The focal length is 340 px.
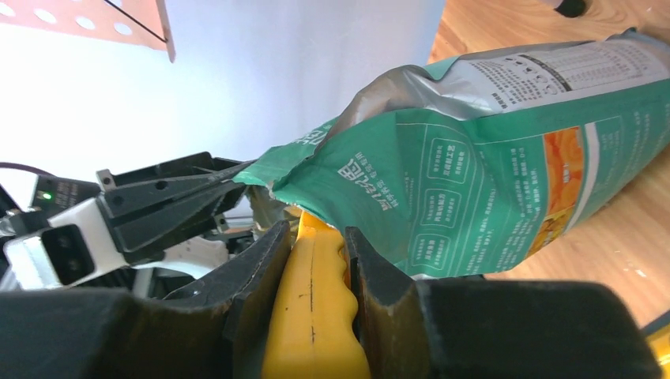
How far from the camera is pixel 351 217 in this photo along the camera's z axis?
178mm

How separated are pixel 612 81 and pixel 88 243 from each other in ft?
1.32

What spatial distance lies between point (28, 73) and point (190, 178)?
602 millimetres

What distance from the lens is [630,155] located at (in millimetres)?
248

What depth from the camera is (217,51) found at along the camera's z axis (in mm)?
647

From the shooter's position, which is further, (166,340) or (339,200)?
(339,200)

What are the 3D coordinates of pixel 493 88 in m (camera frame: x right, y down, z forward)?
(0.113, -0.070, 0.236)

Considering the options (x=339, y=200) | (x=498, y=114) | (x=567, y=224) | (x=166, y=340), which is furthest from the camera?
(x=567, y=224)

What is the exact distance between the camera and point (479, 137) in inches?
9.26

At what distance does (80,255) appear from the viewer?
249mm

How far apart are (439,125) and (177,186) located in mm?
204

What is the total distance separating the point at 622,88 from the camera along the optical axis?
24.0cm

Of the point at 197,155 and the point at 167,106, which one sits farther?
the point at 167,106

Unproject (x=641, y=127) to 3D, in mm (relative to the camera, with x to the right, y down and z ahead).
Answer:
(224, -43, 243)

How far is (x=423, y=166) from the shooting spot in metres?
0.23

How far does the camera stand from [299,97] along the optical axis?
0.75 meters

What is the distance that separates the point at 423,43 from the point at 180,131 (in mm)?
560
